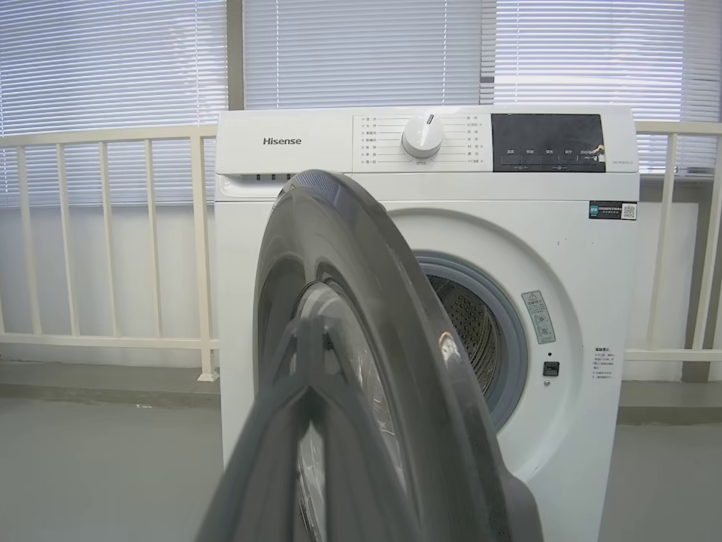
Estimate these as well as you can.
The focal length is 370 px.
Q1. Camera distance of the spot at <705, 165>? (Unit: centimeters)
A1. It's roughly 125.5 cm from the lens.

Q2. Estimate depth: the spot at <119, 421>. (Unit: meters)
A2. Approximately 1.174 m.

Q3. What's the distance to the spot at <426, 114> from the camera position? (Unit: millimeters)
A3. I'd say 506 mm.

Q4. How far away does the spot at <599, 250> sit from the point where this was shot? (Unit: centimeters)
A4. Looks like 51.7 cm.

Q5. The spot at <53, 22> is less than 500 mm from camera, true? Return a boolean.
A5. False

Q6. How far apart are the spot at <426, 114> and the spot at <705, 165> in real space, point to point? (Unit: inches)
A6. About 49.5 in apart.

